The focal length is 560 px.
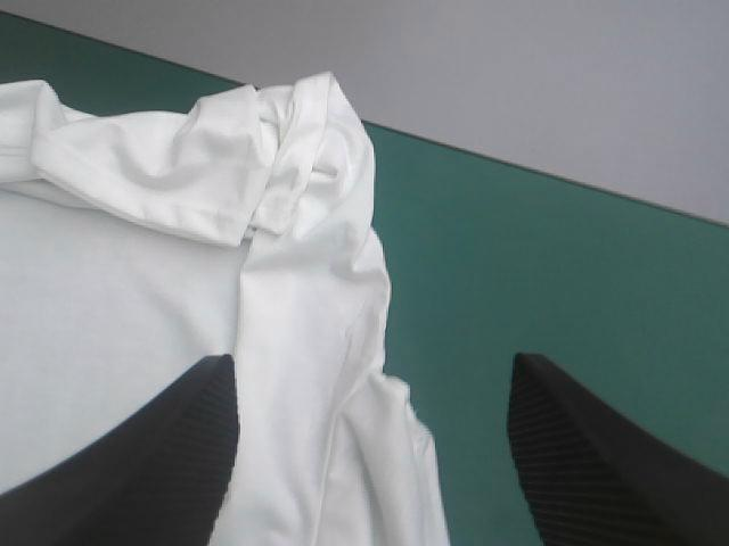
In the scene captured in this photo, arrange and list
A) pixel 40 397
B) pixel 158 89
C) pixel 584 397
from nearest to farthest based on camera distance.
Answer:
pixel 584 397
pixel 40 397
pixel 158 89

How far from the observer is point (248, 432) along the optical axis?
30.1cm

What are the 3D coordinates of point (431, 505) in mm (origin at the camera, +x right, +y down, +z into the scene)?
(36, 142, 308)

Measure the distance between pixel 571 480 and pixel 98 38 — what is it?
0.45 m

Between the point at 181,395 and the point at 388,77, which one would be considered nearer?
the point at 181,395

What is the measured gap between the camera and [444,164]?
1.314 ft

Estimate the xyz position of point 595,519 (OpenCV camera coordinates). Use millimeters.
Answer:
(33, 39, 81)

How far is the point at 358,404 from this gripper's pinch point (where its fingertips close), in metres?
0.21

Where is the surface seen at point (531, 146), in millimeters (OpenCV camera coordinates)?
(122, -73, 413)

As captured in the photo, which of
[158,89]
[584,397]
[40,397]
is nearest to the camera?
[584,397]

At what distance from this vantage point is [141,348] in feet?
1.08

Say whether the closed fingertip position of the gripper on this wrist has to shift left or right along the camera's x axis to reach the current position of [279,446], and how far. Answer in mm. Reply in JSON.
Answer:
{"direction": "left", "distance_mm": 47}

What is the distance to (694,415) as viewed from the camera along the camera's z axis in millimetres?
341

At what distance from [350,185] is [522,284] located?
0.13 metres

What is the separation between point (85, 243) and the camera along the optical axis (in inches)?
13.82

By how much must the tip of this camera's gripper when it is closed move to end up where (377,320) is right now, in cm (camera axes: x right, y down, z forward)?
(0.7, 1.4, 22.2)

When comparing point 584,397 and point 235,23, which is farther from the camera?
point 235,23

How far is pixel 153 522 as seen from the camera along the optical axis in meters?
0.08

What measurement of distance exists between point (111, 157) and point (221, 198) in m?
0.07

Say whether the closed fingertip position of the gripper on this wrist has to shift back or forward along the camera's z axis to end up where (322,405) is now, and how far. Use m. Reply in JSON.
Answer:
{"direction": "forward", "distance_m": 0.196}

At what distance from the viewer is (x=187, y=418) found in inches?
3.66

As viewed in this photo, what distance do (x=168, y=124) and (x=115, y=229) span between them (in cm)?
7.4

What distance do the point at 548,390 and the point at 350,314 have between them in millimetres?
249

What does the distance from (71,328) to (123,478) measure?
295mm

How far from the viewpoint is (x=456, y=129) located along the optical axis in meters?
0.41

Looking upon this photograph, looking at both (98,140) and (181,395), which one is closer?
(181,395)

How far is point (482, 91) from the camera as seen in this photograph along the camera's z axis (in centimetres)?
43.0
